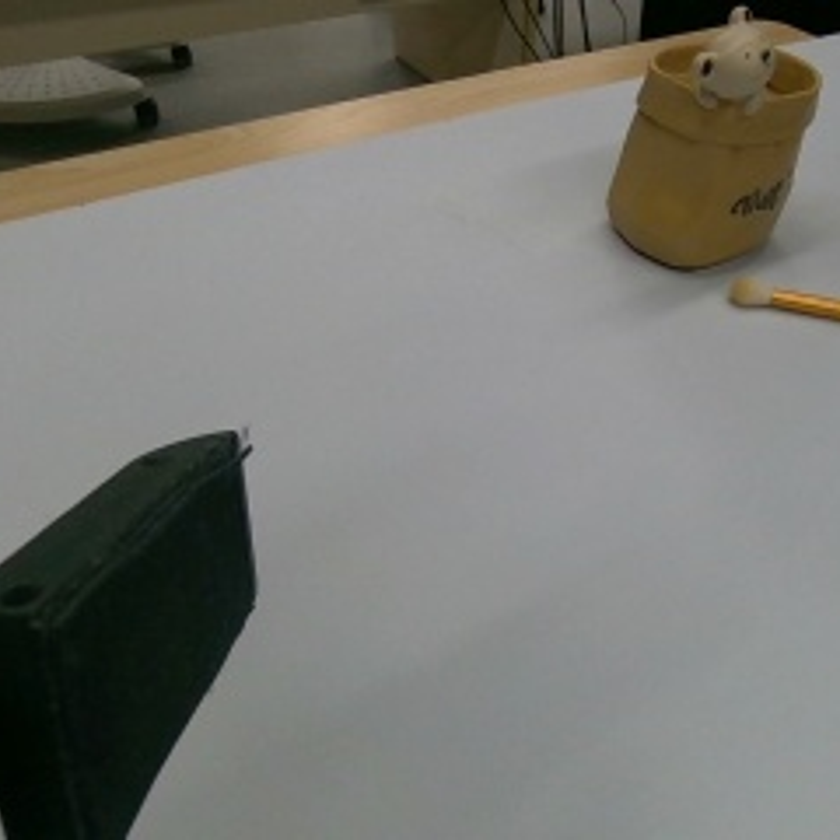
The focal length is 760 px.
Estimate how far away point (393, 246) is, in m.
0.35
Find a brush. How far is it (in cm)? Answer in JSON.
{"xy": [750, 295], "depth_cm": 32.8}
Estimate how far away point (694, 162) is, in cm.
31.3
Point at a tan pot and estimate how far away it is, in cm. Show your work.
Pixel: (705, 169)
Edge pixels: (632, 129), (792, 179)
Size in the image = √((792 - 632)² + (179 - 129)²) = 168 px
Physical size ≈ 7.4 cm
Depth = focal length · physical size / size in the image = 760 · 7.4 / 168 = 33.5 cm
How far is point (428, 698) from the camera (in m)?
0.20
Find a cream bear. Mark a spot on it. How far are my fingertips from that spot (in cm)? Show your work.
Where the fingertips would meet: pixel (576, 463), depth ≈ 11.2 cm
Cream bear: pixel (736, 61), depth ≈ 28.0 cm
Forward = object depth - fingertip depth = 28.0 - 11.2 = 16.8 cm
Right of the fingertips ≈ 7.6 cm
Down from the fingertips ≈ -13.9 cm
Distance = √(forward² + right² + down²) = √(16.8² + 7.6² + (-13.9)²) = 23.1 cm
